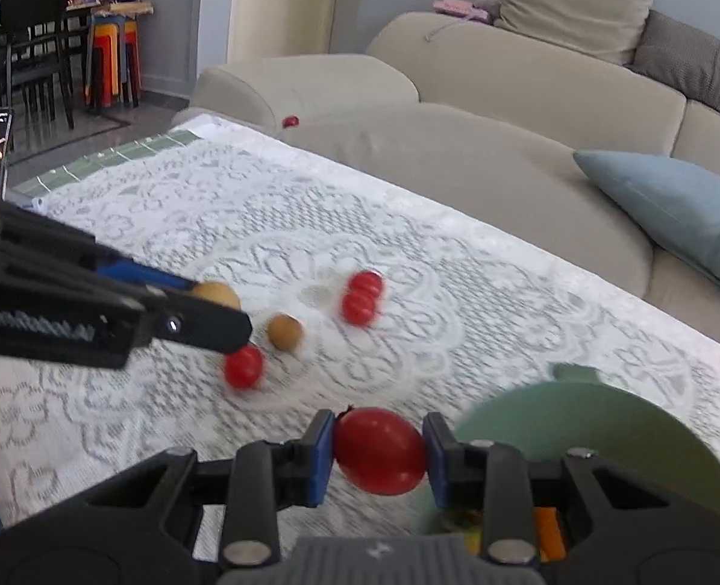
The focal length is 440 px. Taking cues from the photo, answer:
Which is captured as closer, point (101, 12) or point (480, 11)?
point (480, 11)

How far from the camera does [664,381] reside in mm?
360

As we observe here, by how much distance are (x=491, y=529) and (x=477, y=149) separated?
2.700 ft

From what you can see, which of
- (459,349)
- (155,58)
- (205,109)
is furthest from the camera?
(155,58)

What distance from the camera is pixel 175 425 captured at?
0.896 feet

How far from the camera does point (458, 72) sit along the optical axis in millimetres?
1211

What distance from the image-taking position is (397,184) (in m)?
0.663

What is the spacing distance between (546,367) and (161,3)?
2.799 meters

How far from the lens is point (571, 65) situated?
3.431 ft

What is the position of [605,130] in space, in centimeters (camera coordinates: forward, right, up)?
(101.9, 64.3, 44.0)

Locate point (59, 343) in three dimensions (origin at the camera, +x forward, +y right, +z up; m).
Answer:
(0.089, -0.071, -0.011)

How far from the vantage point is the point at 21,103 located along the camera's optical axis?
105.15 inches

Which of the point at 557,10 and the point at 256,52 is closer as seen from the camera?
the point at 557,10

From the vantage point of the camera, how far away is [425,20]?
4.137ft

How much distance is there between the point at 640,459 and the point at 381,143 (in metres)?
0.687

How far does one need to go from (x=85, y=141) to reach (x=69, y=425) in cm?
230.2

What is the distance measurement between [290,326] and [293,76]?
86.2 centimetres

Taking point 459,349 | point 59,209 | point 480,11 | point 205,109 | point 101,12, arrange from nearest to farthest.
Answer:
point 459,349 → point 59,209 → point 205,109 → point 480,11 → point 101,12

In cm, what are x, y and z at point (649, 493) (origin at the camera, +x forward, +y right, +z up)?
(6.3, 5.1, -3.5)

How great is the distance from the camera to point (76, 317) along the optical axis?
0.091 m

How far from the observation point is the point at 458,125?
94.1 cm

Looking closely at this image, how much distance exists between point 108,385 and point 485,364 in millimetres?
294

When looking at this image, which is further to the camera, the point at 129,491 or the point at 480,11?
the point at 480,11
